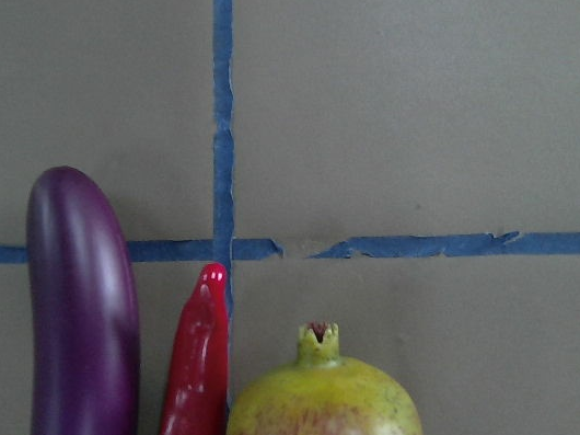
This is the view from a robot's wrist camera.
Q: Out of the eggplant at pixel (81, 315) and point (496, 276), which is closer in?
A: The eggplant at pixel (81, 315)
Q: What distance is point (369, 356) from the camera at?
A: Approximately 23.8cm
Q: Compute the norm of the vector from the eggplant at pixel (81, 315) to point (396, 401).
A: Approximately 12.8cm
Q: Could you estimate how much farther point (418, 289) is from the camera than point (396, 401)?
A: Approximately 5.8cm
